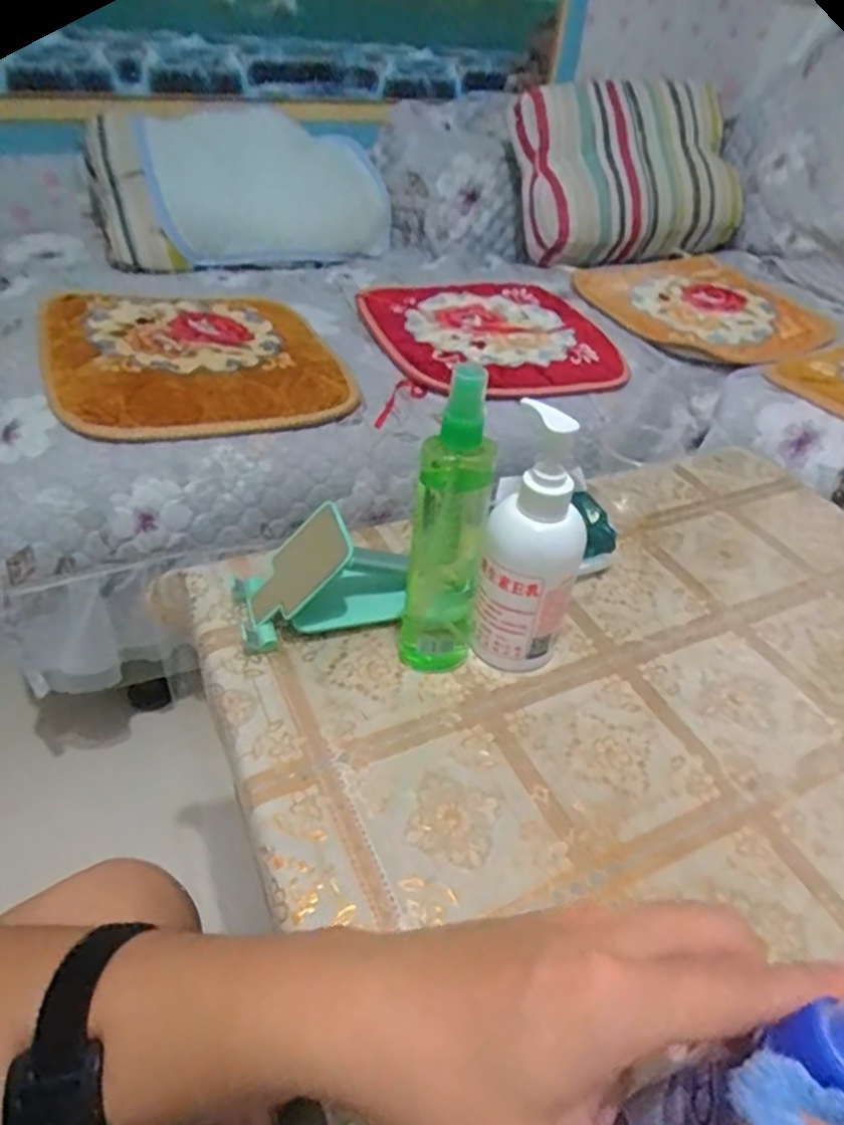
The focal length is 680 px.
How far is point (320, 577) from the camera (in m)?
0.447
